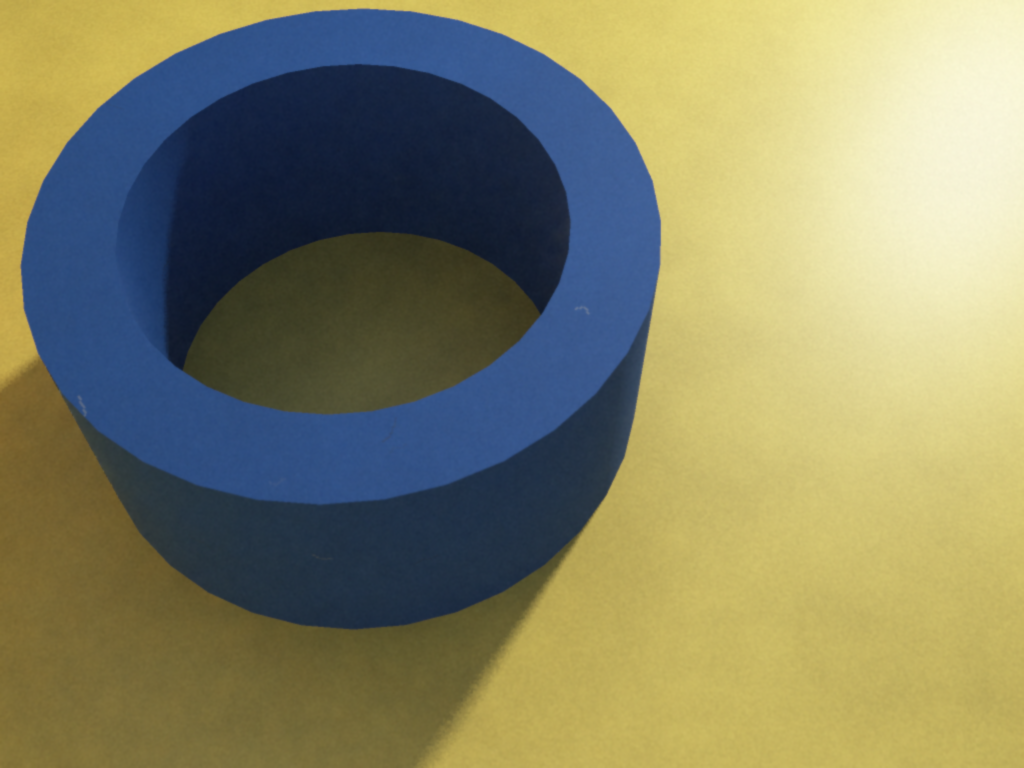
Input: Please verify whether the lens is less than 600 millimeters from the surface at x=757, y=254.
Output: yes
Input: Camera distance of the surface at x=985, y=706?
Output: 213 millimeters
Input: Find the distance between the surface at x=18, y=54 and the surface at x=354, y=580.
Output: 174 millimeters
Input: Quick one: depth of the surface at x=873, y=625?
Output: 221 millimeters
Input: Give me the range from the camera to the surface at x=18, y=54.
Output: 299 millimeters
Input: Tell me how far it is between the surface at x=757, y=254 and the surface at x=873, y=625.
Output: 85 millimeters
